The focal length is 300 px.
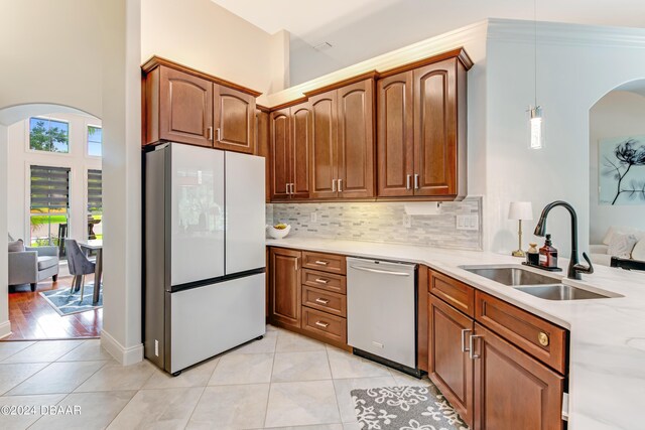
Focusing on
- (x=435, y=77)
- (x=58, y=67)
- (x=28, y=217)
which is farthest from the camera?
(x=28, y=217)

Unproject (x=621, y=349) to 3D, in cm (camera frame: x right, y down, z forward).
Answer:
(85, 38, 84)

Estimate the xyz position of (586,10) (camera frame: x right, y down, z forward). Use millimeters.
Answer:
(2554, -1983, 2871)

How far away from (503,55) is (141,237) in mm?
3335

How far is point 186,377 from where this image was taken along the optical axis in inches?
88.5

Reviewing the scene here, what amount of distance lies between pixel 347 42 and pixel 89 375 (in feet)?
13.9

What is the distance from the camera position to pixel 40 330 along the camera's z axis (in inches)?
123

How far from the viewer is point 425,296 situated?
6.88ft

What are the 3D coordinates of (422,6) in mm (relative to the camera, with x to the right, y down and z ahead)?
(1013, -2107, 2992)

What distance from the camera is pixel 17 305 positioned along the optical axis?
12.8 ft

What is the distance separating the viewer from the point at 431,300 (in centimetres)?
202

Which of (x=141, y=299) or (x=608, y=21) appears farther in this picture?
(x=608, y=21)

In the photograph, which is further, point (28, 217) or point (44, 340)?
point (28, 217)

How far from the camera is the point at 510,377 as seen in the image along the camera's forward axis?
1.28 metres

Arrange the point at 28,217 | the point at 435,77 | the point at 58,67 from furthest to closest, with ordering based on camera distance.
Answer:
the point at 28,217, the point at 58,67, the point at 435,77

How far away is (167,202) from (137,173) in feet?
1.67

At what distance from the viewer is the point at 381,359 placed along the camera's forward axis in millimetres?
2404

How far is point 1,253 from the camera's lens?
3.02m

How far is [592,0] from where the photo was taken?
107 inches

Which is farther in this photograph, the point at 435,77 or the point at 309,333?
the point at 309,333

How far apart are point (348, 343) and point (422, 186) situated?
4.86 ft

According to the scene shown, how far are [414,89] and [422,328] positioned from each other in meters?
1.88

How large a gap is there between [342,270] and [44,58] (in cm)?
345
